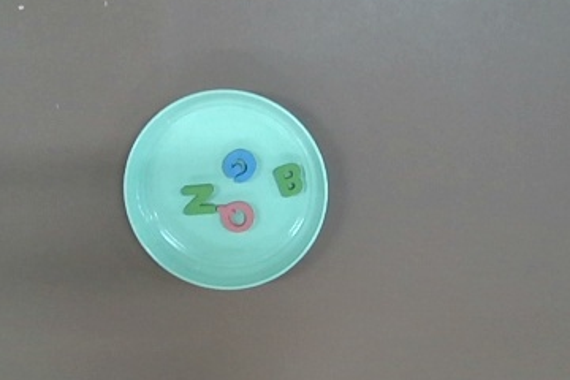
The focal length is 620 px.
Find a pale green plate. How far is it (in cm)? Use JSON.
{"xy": [269, 189], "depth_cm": 61.4}
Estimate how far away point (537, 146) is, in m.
0.608
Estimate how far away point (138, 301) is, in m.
0.648
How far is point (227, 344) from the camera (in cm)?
65.8
